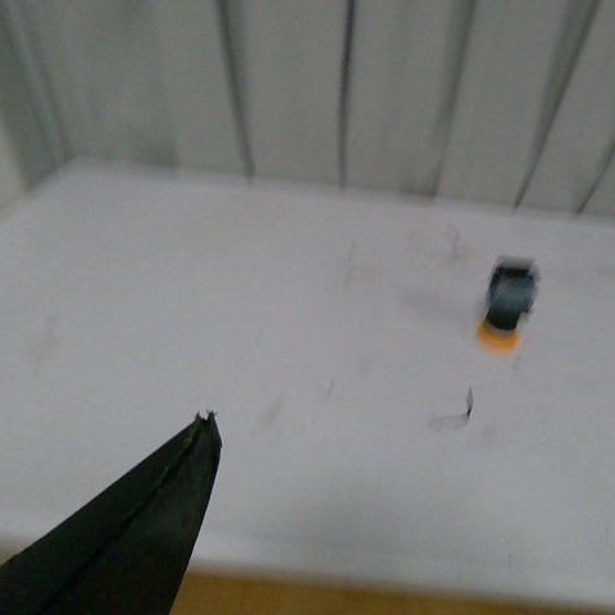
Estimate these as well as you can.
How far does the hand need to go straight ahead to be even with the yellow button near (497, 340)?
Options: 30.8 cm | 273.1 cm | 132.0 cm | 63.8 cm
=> 30.8 cm
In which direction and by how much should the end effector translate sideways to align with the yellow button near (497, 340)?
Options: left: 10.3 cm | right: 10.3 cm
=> right: 10.3 cm
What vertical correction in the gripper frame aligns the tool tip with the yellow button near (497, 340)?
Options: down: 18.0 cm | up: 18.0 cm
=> down: 18.0 cm
